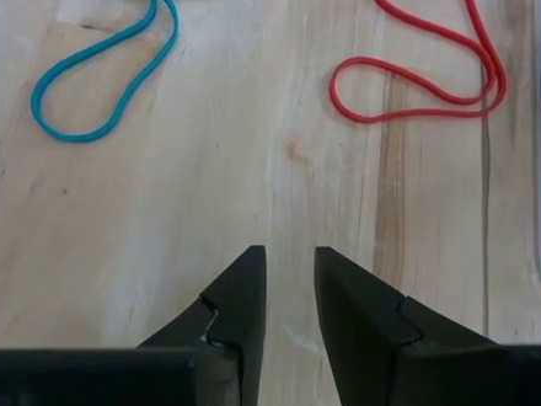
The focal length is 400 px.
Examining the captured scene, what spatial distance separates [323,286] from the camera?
98mm

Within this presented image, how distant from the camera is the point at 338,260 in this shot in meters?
0.10

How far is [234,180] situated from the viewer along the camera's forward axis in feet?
0.47

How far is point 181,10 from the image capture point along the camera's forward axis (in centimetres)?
15.7

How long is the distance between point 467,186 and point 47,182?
6.10 inches

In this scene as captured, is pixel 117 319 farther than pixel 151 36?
No

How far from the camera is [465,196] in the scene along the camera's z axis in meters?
0.16

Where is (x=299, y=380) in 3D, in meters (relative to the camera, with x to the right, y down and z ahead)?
(0.009, 0.058, 0.130)

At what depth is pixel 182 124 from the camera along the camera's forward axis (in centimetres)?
14.5

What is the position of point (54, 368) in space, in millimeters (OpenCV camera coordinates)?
(-18, 14, 33)

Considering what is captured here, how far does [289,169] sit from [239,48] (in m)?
0.05

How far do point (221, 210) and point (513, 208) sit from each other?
0.12 meters

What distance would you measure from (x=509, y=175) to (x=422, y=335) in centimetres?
12.7

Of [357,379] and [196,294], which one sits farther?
[196,294]

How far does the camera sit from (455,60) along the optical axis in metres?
0.17

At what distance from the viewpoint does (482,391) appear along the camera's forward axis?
4.5 centimetres

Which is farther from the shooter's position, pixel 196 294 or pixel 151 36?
pixel 151 36

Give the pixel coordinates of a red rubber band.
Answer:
[417, 78]
